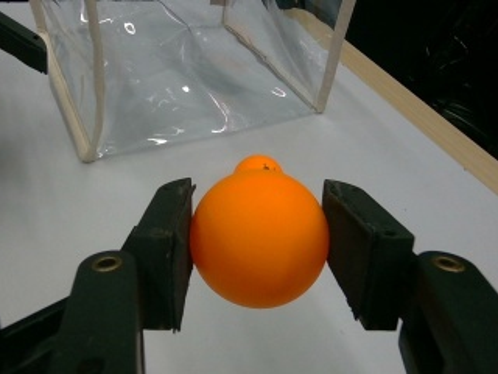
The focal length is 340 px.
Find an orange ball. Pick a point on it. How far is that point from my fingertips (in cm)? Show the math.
Where the fingertips would meet: pixel (256, 206), depth ≈ 11.2 cm
Orange ball: pixel (259, 232), depth ≈ 7.9 cm
Forward = object depth - fingertip depth = 7.9 - 11.2 = -3.3 cm
Right of the fingertips ≈ -0.2 cm
Down from the fingertips ≈ 0.4 cm
Straight-line distance = √(forward² + right² + down²) = √((-3.3)² + (-0.2)² + 0.4²) = 3.3 cm
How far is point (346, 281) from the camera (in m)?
0.083
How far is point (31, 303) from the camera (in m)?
0.193
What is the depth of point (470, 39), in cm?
158.3
